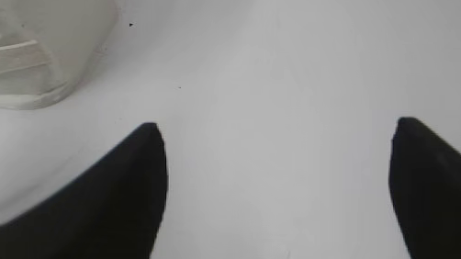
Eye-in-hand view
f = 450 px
the bag at (51, 4) lateral position vs fingertips (centimeters; positive means right) ... -16
depth of the bag at (51, 4) (centimeters) ... 32
